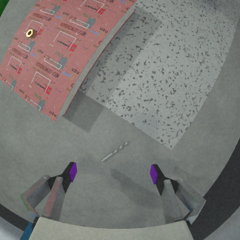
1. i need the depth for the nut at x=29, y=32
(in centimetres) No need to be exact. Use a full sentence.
The nut at x=29, y=32 lies at roughly 10 cm from the camera.
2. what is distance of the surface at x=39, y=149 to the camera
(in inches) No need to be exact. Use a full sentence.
The depth of the surface at x=39, y=149 is 7 in.
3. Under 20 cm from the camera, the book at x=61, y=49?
Yes.
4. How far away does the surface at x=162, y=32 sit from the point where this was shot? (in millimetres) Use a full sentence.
The depth of the surface at x=162, y=32 is 142 mm.
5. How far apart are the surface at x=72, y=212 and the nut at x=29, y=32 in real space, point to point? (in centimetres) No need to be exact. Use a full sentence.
The surface at x=72, y=212 and the nut at x=29, y=32 sit about 35 cm from each other.
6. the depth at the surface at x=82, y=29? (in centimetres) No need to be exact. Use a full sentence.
The surface at x=82, y=29 sits 11 cm from the camera.
